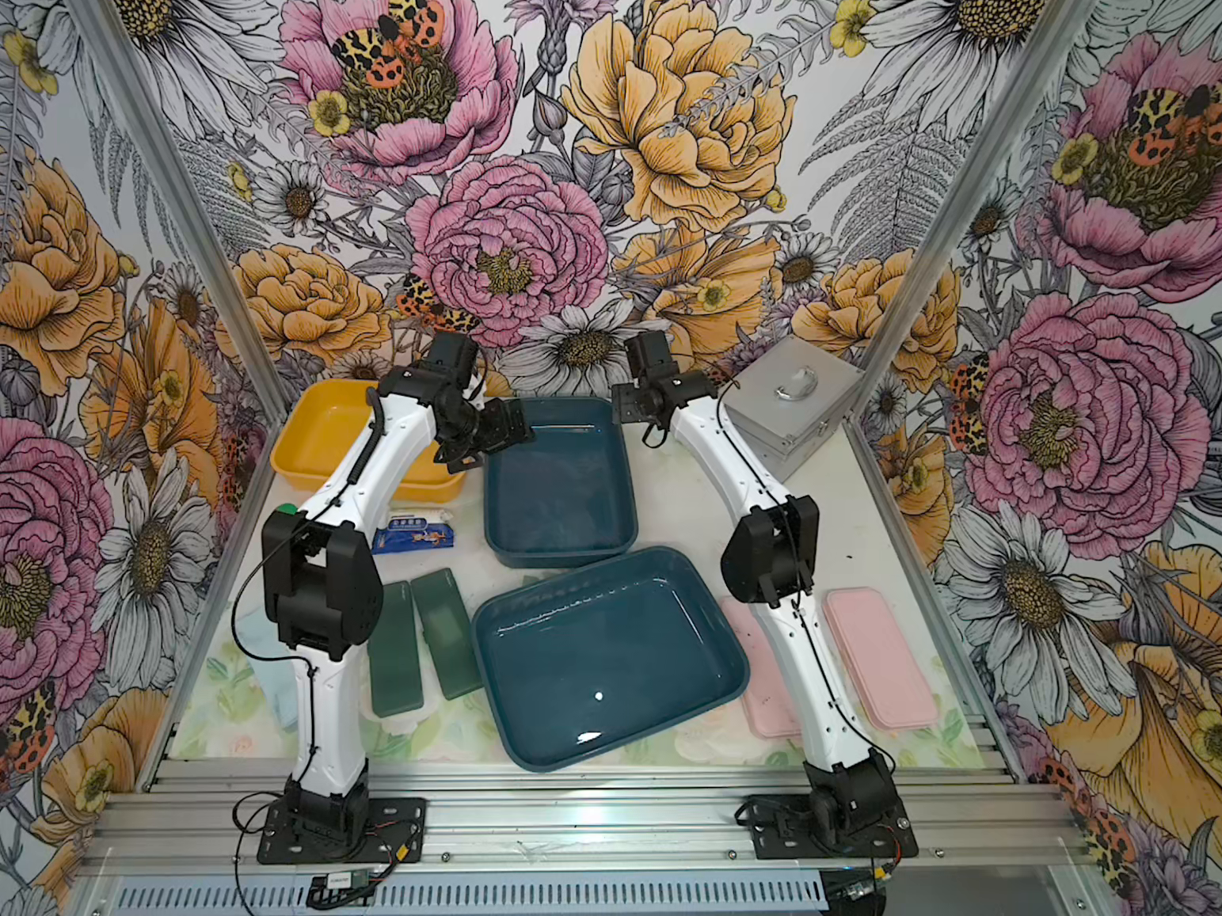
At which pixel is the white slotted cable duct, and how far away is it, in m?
(395, 895), 0.718 m
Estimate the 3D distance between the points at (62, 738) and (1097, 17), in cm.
150.5
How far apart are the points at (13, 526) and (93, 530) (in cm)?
11.9
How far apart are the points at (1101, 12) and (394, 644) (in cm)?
122.3
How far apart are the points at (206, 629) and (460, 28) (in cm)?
96.4
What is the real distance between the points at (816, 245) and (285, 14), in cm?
85.1
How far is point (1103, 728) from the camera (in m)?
0.729
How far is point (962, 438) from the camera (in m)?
0.958
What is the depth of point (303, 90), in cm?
82.8
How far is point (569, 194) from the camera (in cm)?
94.2
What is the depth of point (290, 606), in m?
0.557
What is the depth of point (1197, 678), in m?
0.622
